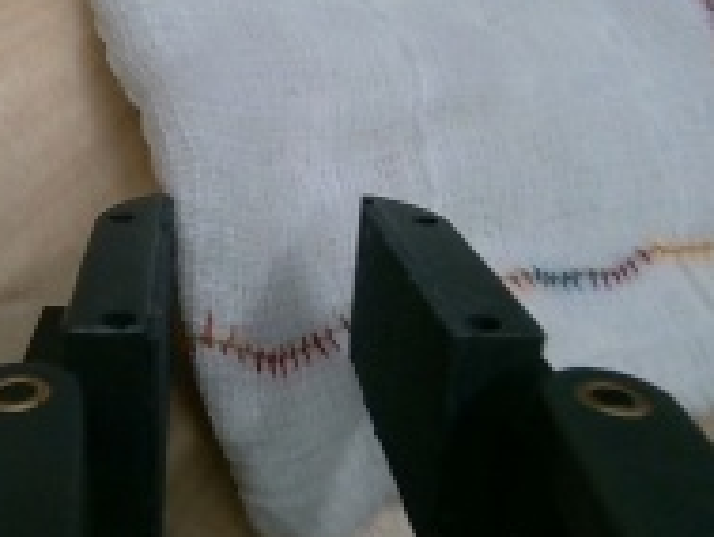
For this image, is the camera closer to the surface at (x=221, y=73) or not, when compared with the surface at (x=572, y=32)? (yes/no) -> Yes.
is the camera less than 3 inches away from the surface at (x=685, y=213)
(yes/no) -> No.
Find the depth of the cloth seen at (x=440, y=51). -> 7.5 inches.
